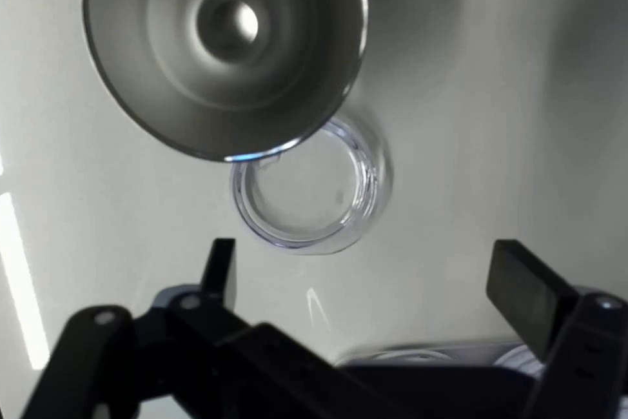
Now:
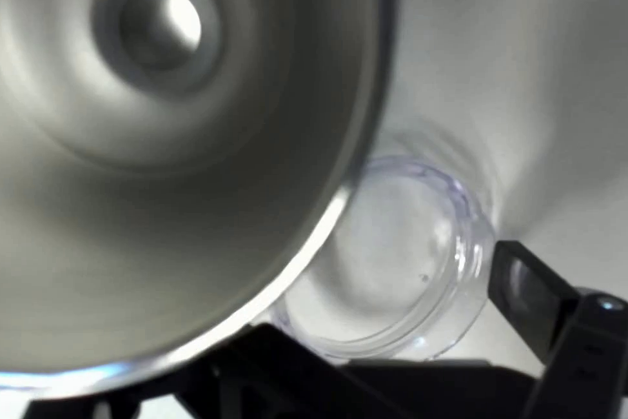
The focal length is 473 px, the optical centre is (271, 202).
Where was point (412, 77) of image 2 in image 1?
[375, 82]
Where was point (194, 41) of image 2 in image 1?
[252, 37]
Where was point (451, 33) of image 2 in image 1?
[402, 59]
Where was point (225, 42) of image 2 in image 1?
[271, 40]
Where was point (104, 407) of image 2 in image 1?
on the gripper
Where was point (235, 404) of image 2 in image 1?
on the gripper
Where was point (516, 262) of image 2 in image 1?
on the gripper
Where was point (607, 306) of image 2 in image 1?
on the gripper
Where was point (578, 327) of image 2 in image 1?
on the gripper
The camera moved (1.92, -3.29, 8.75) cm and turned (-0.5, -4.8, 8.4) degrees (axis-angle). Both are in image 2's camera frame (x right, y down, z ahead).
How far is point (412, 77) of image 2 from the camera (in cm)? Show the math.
In image 1: (375, 82)
Lens distortion: small
Without the rotation = (375, 82) rotated by (0.5, 4.8, -8.4) degrees = (398, 58)
Shift in y = 58 − 77 = -19 px
Pixels from centre = 58 − 202 = -144 px
Depth = (focal length × move down − pixels from centre × move ahead) ÷ shift = (473 × (-3.29) − (-144) × 8.75) ÷ (-19) = (-1556.17 − (-1260)) ÷ (-19) = -296.17 ÷ (-19) = 15.6 cm
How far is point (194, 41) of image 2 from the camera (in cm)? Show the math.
In image 1: (252, 37)
Lens distortion: small
Without the rotation = (252, 37) rotated by (0.5, 4.8, -8.4) degrees = (267, 34)
Shift in x = 267 − 194 = 73 px
Pixels from centre = 267 − 271 = -4 px
Depth = (focal length × move right − pixels from centre × move ahead) ÷ shift = (473 × 1.92 − (-4) × 8.75) ÷ 73 = (908.16 − (-35)) ÷ 73 = 943.16 ÷ 73 = 12.9 cm
